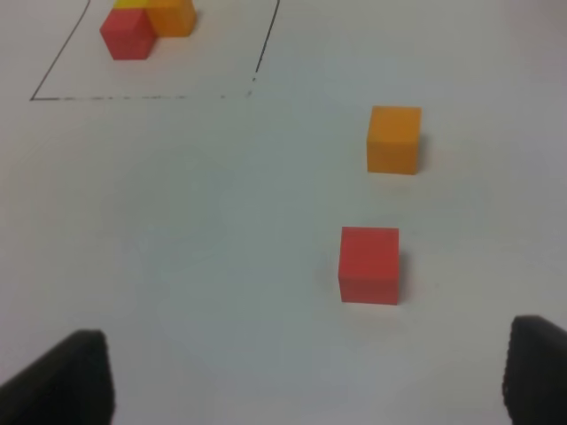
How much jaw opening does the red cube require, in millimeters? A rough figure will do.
40 millimetres

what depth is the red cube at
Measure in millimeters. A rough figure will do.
365 millimetres

